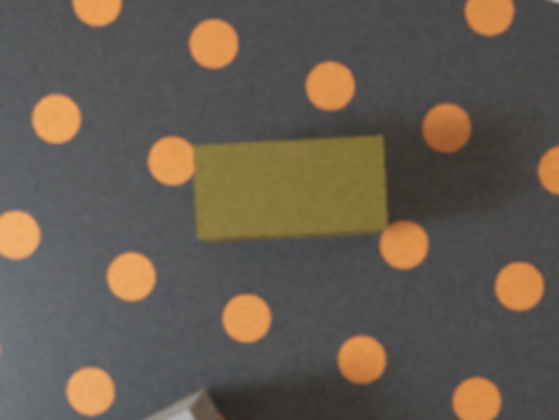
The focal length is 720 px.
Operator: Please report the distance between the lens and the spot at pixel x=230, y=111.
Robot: roughly 237 mm
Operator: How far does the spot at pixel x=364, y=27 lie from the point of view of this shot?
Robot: roughly 239 mm
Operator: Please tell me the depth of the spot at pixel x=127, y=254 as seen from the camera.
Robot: roughly 234 mm
